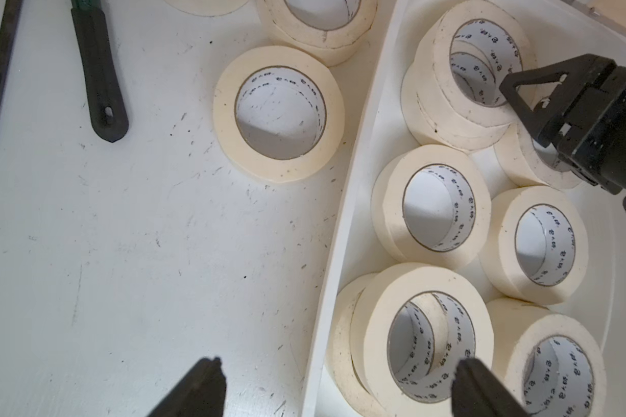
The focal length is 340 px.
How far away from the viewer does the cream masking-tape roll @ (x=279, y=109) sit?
About 33.8 centimeters.
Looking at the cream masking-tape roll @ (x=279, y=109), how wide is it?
About 11.4 centimeters.
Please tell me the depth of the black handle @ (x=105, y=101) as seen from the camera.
About 28.5 centimeters.
